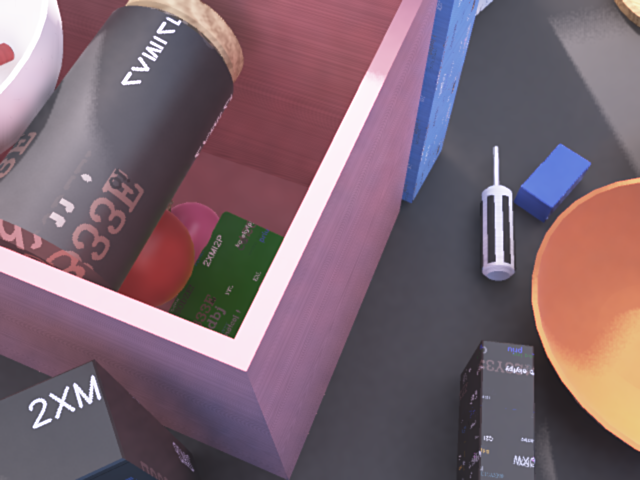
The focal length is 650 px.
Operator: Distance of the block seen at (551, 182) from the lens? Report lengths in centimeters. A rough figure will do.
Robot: 46
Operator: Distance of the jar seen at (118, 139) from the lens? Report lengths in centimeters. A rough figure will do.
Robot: 28
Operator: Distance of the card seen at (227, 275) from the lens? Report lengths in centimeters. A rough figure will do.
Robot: 41
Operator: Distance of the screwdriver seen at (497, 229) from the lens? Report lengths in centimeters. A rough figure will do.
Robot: 44
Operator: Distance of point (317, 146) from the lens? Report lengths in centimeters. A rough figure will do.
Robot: 43
